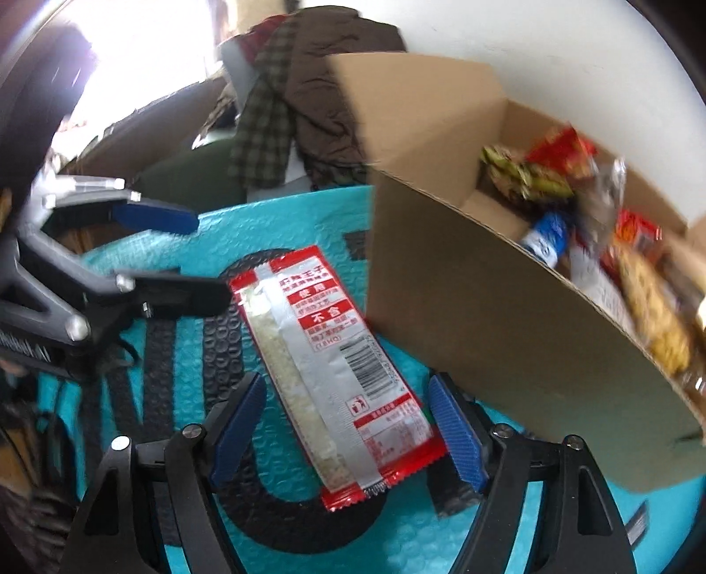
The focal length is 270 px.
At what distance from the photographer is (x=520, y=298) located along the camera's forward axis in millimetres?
61

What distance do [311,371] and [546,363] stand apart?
95mm

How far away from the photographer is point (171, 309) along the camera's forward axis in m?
0.08

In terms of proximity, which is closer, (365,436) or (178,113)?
(365,436)

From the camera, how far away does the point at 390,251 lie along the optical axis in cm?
9.0

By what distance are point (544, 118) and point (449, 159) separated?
0.535ft

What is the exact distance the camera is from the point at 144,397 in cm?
11.5

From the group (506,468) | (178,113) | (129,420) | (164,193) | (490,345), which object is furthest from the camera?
(164,193)

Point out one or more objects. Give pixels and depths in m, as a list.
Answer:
- teal bubble mat [282, 220]: 0.186 m
- open cardboard box [477, 309]: 0.077 m

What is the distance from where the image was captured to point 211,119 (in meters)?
1.25

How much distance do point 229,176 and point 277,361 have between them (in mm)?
552

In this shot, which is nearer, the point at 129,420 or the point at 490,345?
the point at 490,345

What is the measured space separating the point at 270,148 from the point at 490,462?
64.3 cm

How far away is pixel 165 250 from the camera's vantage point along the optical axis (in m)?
0.17

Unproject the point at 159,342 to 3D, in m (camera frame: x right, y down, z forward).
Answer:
(-0.113, 0.025, 0.134)

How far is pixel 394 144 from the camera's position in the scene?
0.243 ft

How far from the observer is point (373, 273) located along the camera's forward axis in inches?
4.24

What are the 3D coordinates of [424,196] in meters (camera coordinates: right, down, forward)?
(0.019, -0.027, 0.063)
